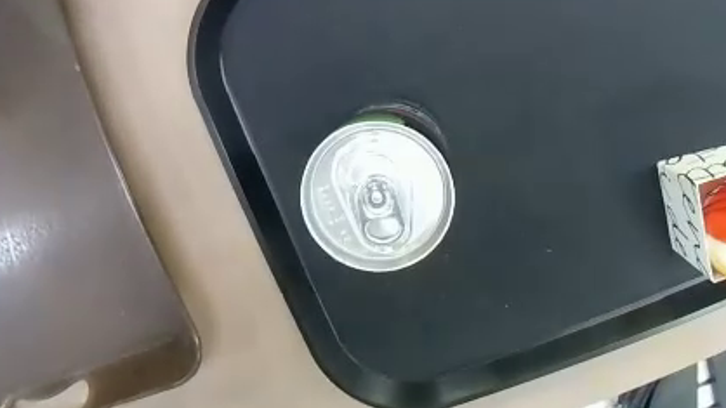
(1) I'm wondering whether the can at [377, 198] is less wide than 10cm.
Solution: yes
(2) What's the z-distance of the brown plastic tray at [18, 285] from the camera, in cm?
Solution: 34.2
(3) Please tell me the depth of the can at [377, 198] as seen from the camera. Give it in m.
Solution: 0.210
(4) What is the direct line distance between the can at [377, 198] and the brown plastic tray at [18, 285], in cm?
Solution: 27.7
